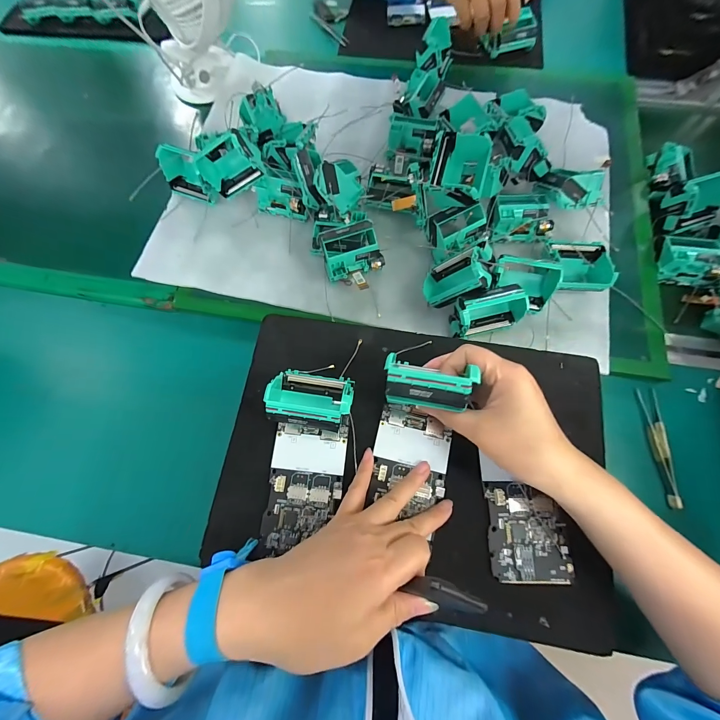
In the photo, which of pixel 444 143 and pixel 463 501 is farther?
pixel 444 143

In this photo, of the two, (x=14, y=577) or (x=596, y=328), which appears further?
(x=14, y=577)

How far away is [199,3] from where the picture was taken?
0.394m

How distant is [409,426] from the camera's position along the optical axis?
0.989ft

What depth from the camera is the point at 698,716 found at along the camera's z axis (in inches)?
8.03

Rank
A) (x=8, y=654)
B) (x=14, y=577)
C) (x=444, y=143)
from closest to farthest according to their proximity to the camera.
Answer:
1. (x=8, y=654)
2. (x=444, y=143)
3. (x=14, y=577)

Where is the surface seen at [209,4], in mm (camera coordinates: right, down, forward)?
(-187, -441, 397)

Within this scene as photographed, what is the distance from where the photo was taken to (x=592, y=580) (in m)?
0.259

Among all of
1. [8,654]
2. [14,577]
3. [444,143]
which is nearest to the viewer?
[8,654]

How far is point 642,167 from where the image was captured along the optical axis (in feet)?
1.450

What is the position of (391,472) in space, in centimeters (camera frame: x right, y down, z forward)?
(2.9, 10.1, 28.9)

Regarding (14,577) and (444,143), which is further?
(14,577)

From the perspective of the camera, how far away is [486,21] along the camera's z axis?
0.445m

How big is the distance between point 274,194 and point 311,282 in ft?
0.412

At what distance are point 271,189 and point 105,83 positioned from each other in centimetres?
67.0

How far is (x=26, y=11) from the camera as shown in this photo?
21.50 inches

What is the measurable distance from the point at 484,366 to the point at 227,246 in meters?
0.361

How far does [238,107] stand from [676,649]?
28.54 inches

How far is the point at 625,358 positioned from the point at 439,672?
0.373 metres

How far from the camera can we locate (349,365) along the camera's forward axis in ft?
1.065

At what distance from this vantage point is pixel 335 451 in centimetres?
29.7

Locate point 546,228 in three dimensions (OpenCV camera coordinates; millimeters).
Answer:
(223, -158, 384)

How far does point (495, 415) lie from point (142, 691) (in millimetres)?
279
